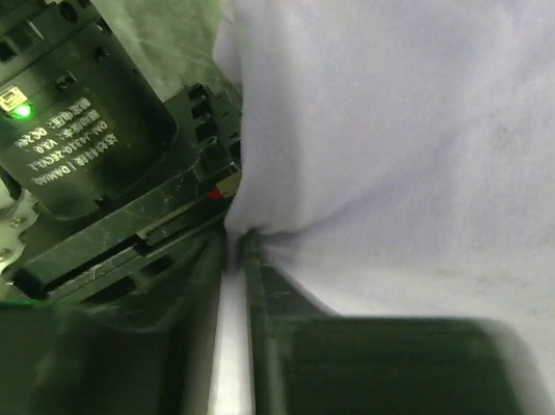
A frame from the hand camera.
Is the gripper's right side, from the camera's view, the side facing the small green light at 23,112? no
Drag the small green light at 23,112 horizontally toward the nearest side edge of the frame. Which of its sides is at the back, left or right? right
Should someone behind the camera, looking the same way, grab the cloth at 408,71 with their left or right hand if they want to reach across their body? left
